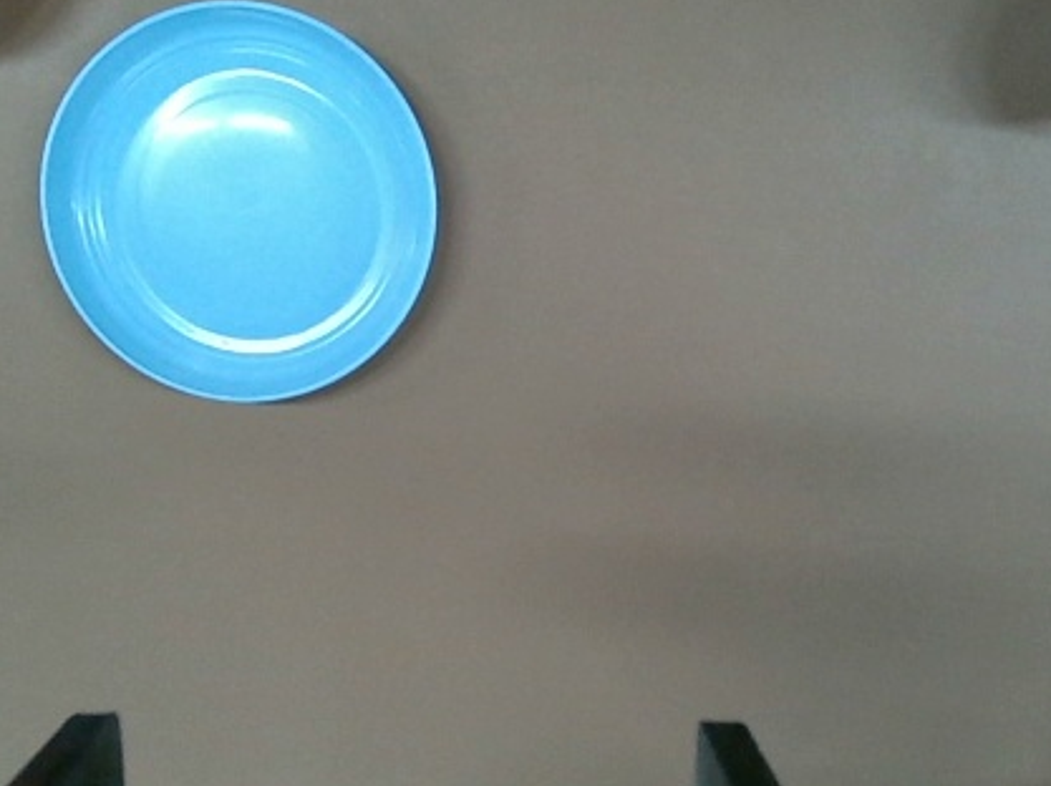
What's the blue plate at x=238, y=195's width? 199 millimeters.
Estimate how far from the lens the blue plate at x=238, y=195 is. 506 millimeters.
